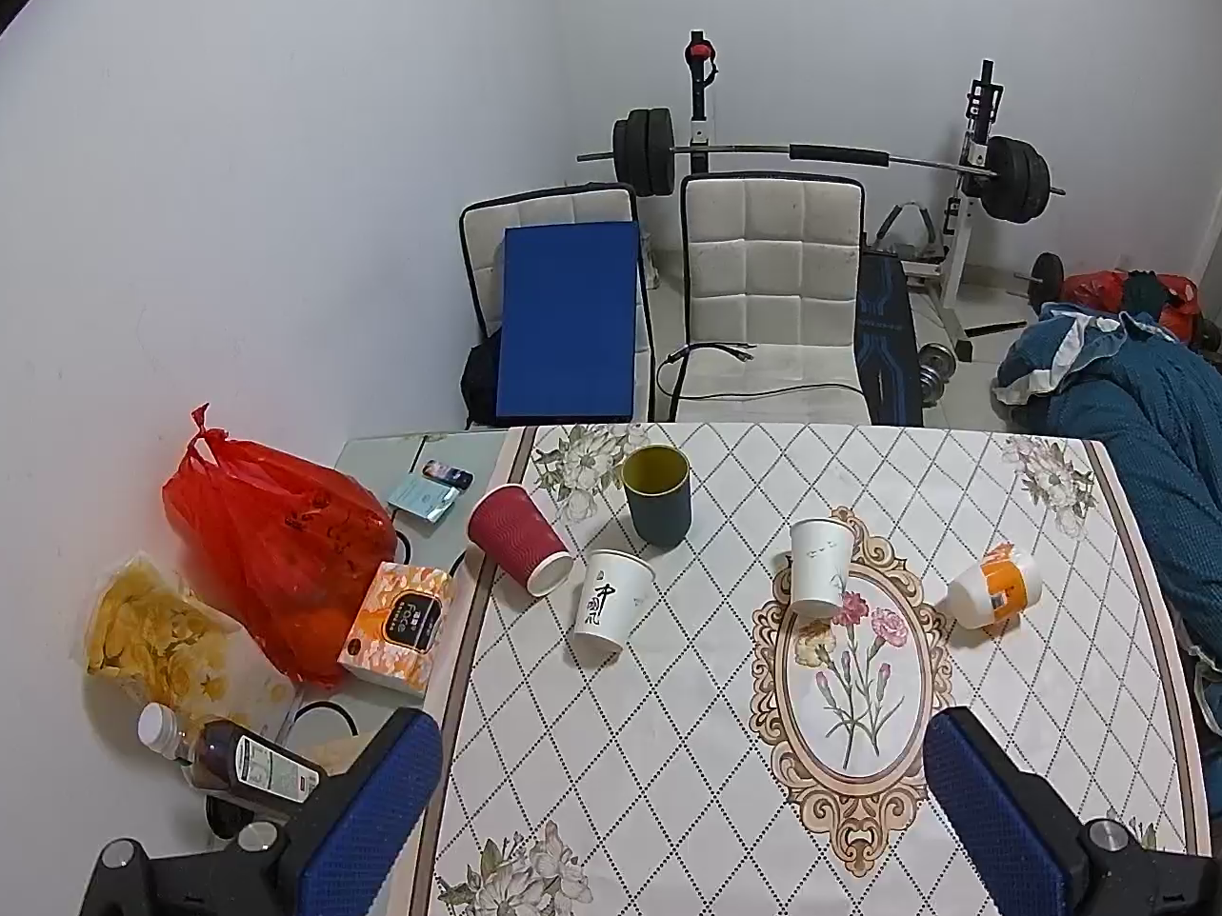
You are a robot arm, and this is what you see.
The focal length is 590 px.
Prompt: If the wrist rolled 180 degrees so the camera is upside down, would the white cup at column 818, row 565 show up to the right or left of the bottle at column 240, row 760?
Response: left

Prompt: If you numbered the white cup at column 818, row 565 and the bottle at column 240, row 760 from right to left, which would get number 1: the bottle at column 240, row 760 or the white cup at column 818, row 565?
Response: the white cup

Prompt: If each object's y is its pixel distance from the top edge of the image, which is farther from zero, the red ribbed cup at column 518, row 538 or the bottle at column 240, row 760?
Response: the bottle

